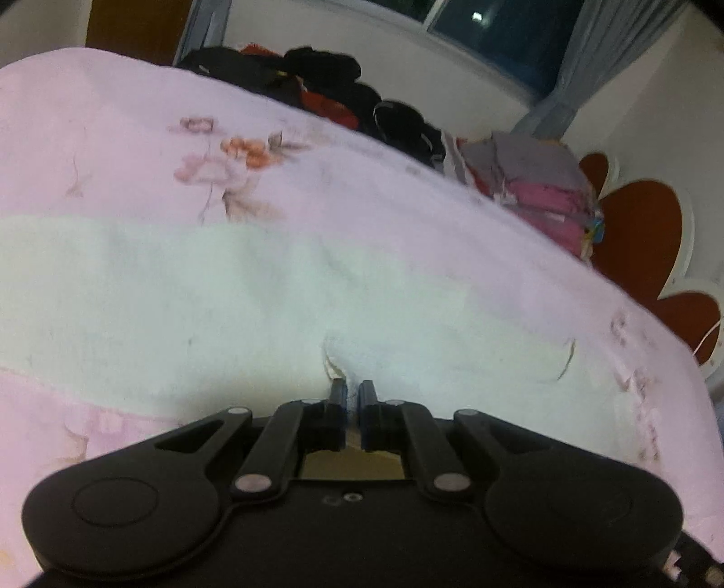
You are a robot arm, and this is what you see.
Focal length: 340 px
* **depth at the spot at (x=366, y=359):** 0.18 meters
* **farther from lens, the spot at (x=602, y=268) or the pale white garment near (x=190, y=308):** The spot at (x=602, y=268)
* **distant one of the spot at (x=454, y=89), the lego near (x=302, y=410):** Not visible
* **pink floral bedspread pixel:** (x=316, y=190)
